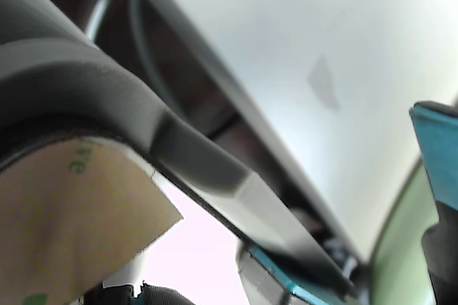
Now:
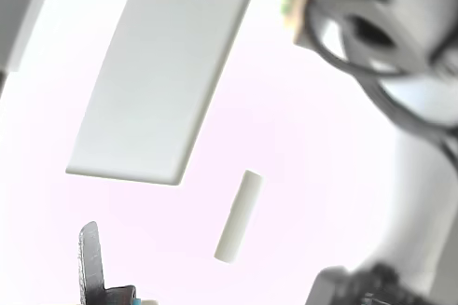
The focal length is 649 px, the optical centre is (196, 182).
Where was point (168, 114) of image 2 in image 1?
out of view
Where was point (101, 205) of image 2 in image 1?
out of view
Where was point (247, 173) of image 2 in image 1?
out of view
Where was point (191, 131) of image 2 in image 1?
out of view
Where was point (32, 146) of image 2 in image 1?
out of view
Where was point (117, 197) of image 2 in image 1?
out of view
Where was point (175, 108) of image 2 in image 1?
out of view
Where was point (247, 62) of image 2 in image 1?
out of view
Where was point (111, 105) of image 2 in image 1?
out of view
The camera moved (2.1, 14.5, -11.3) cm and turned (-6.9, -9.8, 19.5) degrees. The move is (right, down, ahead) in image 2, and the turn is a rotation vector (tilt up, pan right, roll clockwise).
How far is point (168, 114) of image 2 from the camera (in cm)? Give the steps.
Same point in image 1: out of view, so can't triangulate
Depth ≈ 30.3 cm
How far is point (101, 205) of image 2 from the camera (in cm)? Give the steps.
Same point in image 1: out of view, so can't triangulate
Depth ≈ 29.2 cm
